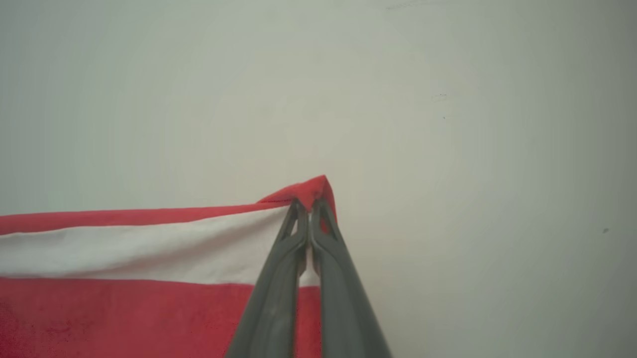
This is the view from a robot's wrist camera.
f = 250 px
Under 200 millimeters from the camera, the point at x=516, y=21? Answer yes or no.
no
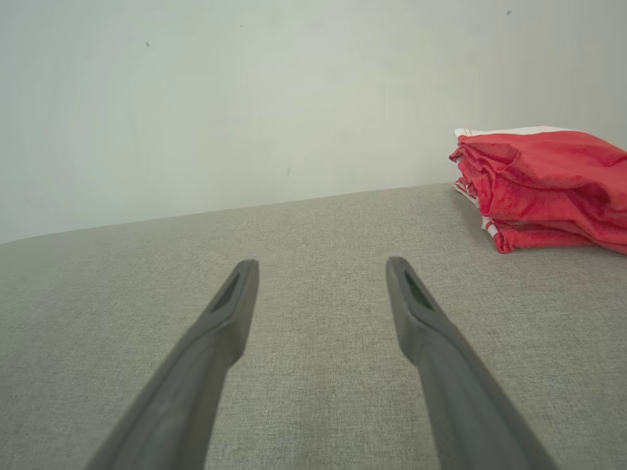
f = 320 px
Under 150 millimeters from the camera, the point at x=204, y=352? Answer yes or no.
yes
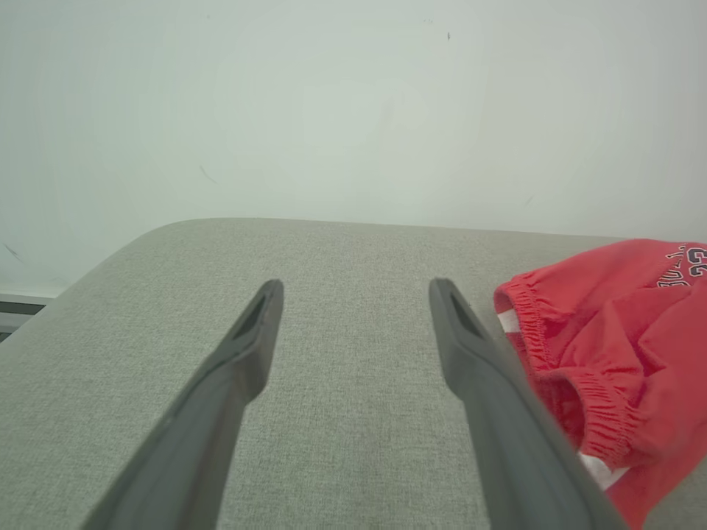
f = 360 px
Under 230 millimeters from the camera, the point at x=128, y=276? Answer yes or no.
no
